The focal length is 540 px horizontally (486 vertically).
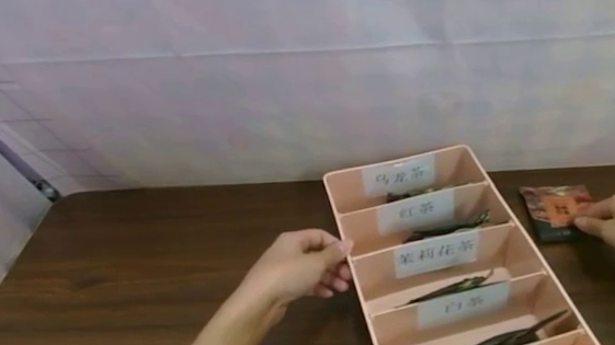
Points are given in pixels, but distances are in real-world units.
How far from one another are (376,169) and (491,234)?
0.469 ft

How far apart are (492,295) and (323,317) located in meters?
0.164

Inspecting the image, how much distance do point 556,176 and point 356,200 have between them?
0.791 feet

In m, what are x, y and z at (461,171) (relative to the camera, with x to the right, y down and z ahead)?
(0.167, -0.001, 0.566)

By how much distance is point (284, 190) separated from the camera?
676mm

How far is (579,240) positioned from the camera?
51.5cm

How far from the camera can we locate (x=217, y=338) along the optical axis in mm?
372

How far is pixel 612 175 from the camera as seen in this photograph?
2.016 feet

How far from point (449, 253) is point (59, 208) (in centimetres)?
47.8

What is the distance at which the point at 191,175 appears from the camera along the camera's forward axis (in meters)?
0.664

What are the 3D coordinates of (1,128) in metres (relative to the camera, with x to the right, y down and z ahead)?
(-0.296, -0.048, 0.589)

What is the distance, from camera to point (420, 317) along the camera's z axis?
1.420 feet

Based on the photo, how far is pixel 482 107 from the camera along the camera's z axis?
50.1 cm

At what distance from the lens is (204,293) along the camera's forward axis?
1.836ft

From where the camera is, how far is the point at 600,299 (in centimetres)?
46.1

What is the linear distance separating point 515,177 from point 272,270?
33.6 centimetres

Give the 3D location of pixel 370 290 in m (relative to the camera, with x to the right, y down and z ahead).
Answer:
(0.057, 0.118, 0.482)
